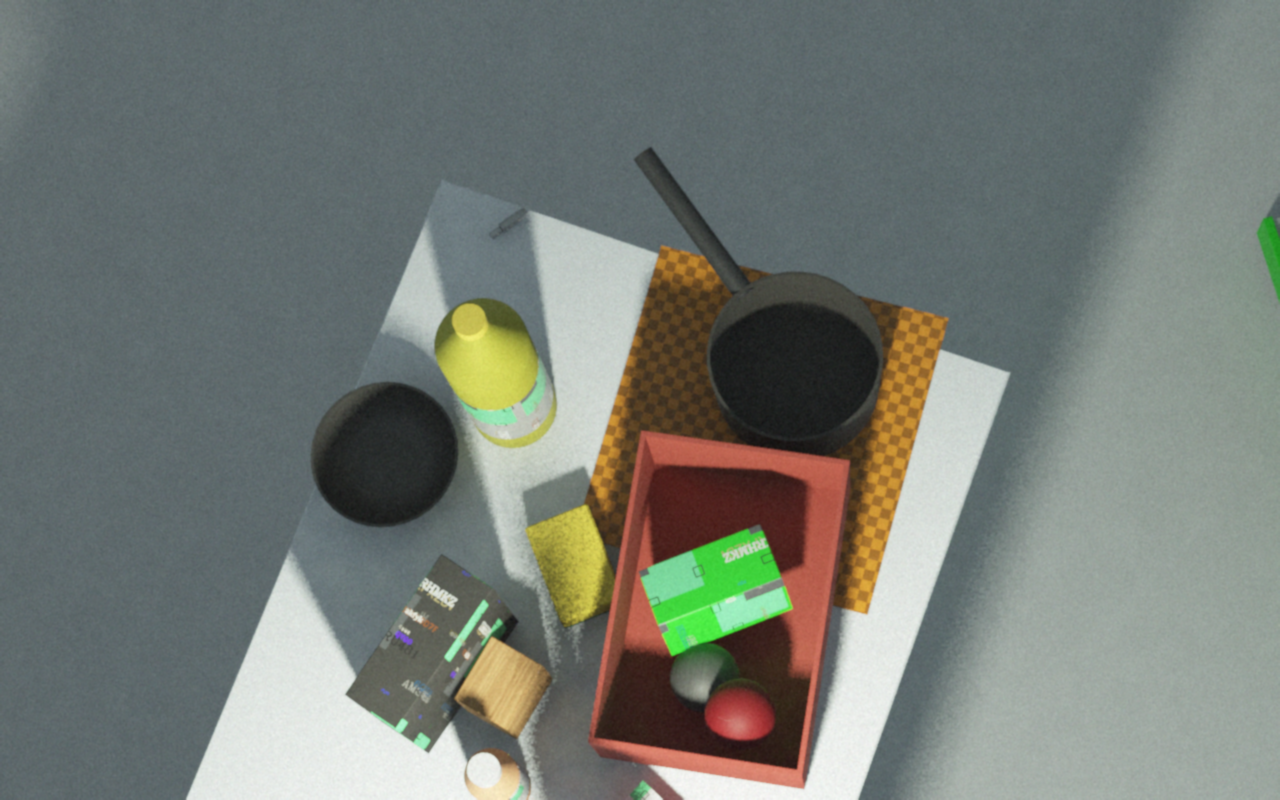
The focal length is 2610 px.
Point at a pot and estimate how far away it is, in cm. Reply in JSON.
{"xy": [782, 345], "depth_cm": 261.9}
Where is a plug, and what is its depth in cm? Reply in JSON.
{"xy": [509, 223], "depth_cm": 266.9}
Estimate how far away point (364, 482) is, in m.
2.62
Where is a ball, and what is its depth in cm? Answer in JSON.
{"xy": [740, 714], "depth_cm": 242.5}
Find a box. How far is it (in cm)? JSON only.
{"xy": [431, 653], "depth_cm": 238.7}
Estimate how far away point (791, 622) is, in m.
2.55
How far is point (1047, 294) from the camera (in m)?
3.50
